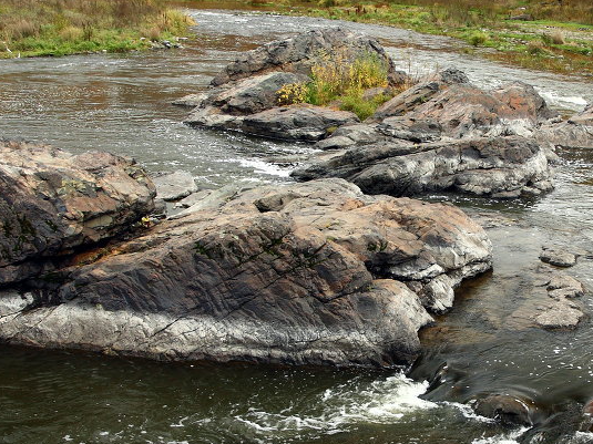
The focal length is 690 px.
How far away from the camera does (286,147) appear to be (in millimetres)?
24848

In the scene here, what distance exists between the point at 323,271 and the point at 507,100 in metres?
16.2

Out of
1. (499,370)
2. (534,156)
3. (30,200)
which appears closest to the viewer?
(499,370)

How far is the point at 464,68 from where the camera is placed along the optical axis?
39.2m

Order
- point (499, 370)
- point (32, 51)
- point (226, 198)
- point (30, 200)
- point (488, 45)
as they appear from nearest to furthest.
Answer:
point (499, 370)
point (30, 200)
point (226, 198)
point (32, 51)
point (488, 45)

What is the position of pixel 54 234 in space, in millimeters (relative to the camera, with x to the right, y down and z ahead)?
(-4097, 236, 12837)

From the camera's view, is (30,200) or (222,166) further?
(222,166)

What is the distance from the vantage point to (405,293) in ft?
40.3

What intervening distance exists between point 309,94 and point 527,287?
662 inches

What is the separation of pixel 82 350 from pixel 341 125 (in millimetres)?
15570

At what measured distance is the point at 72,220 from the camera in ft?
42.7

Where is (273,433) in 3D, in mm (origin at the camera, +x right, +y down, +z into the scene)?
(-294, 2944, 9670)

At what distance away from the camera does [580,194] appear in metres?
20.2

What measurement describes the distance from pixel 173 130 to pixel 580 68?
27.8m

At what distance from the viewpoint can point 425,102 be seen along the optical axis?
80.6ft

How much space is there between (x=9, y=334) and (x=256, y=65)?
20.9 m

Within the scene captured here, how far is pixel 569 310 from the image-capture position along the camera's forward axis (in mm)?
12486

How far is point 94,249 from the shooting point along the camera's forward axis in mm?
13484

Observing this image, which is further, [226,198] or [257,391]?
[226,198]

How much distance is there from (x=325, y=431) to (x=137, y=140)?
16.4 metres

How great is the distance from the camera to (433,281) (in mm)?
13226

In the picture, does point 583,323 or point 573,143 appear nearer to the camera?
point 583,323

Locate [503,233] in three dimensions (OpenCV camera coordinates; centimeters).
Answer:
(517, 27, 1670)
